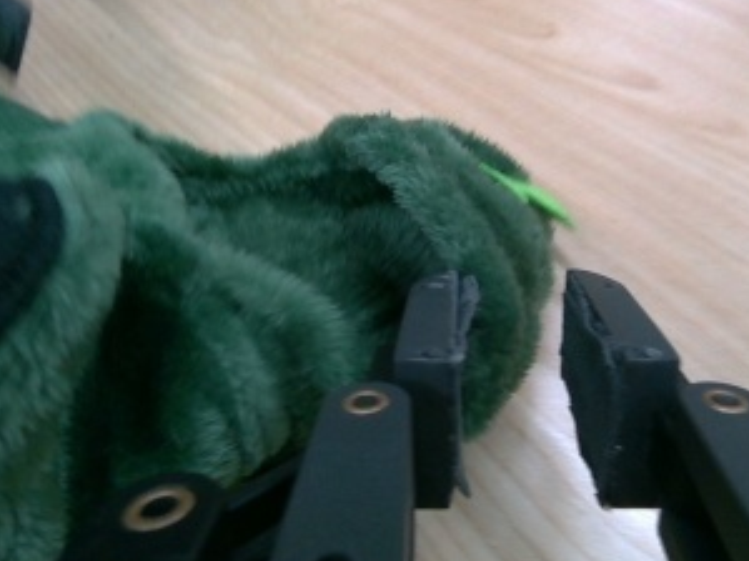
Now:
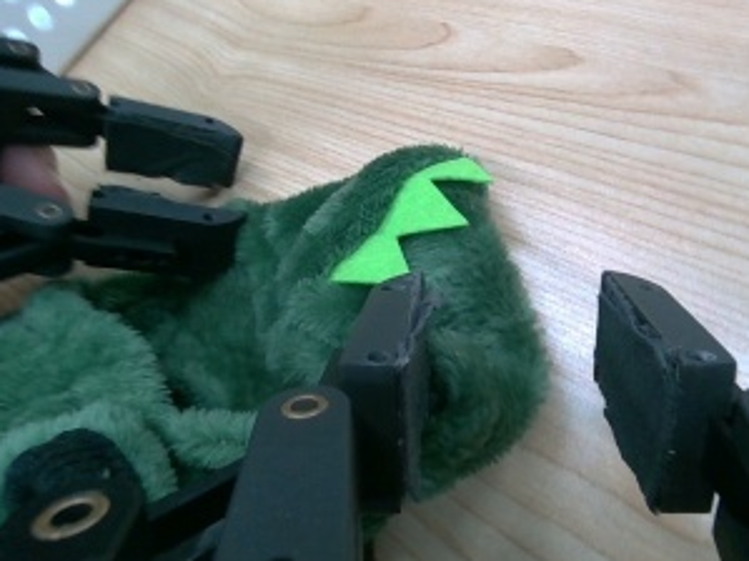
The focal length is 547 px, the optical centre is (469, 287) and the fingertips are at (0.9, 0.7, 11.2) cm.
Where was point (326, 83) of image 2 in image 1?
[436, 37]
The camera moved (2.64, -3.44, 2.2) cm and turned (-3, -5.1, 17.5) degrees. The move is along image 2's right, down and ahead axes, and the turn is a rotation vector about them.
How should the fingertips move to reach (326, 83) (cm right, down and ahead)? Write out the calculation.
In image 1: (436, 37)
Lens distortion: small
Without the rotation = (436, 37) rotated by (3, 5.1, -17.5) degrees = (404, 19)
Shift in x = 404 - 326 = 78 px
Pixels from centre = 404 - 469 = -65 px
Depth = (focal length * move right - pixels from centre * move ahead) / shift = (547 * 2.64 - (-65) * 2.2) / 78 = (1444.08 - (-143)) / 78 = 1587.08 / 78 = 20.3 cm
Right of the camera = (x - centre x) * depth / focal length = (326 - 469) * 20.3 / 547 = -5.3 cm
Down from the camera = (y - centre y) * depth / focal length = (83 - 287) * 20.3 / 547 = -7.6 cm
Offset = (right, down, depth) - fingertips = (-5.3, -7.6, 20.3) - (0.9, 0.7, 11.2) = (-6.2, -8.3, 9.1) cm
If I closed now, would that point be between the fingertips? no
